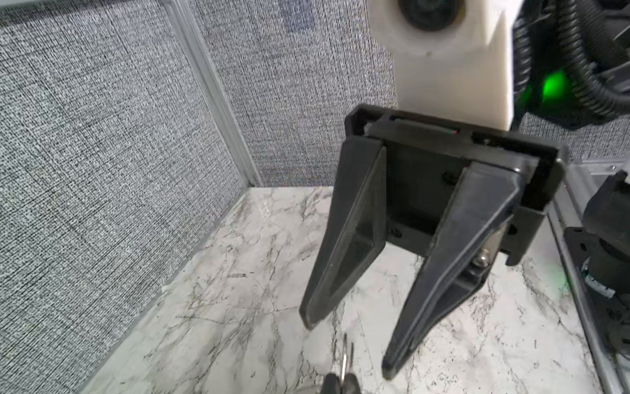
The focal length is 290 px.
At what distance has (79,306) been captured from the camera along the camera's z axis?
0.521 m

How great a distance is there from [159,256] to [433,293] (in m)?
0.677

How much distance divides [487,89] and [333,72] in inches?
23.10

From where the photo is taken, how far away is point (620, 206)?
297mm

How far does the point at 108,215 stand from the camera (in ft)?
1.888

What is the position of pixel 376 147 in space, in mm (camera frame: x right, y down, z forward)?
(29, -20, 133)

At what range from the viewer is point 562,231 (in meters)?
0.447

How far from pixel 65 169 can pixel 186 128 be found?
0.259 metres

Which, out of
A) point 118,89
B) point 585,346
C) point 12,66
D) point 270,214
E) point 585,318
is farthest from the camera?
point 270,214

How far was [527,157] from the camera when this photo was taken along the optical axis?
11.6cm

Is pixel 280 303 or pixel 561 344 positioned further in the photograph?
pixel 280 303

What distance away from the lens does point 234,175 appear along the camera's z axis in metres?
0.868

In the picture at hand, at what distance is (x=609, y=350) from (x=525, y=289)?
0.354 feet

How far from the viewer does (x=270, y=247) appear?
0.624 m

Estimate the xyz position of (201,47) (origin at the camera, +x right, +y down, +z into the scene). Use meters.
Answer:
(-0.259, -0.321, 0.735)

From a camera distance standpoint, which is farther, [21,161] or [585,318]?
[21,161]

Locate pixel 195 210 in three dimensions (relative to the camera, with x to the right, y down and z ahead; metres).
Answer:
(-0.291, 0.036, 0.746)

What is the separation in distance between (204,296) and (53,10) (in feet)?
1.603

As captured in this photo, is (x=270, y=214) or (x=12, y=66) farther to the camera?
(x=270, y=214)

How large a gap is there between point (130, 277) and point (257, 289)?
26.4 cm

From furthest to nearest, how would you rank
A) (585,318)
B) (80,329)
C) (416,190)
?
(80,329) → (585,318) → (416,190)

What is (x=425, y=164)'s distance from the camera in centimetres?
13.1

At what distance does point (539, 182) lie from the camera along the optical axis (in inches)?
4.75
